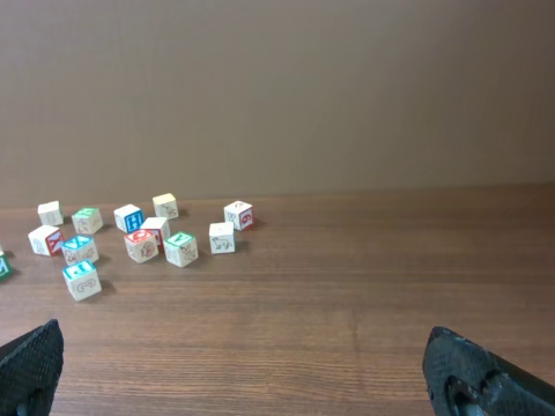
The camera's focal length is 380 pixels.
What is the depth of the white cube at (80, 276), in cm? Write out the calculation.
True size ≈ 3.8 cm
Endpoints: (76, 264), (88, 295)
Size in pixels = √((88 - 76)² + (295 - 264)²) = 33 px
Depth = focal length × true size / size in pixels = 380 × 3.8 / 33 = 43.8 cm
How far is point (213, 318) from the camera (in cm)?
37.3
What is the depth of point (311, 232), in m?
0.506
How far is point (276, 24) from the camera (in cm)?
51.4
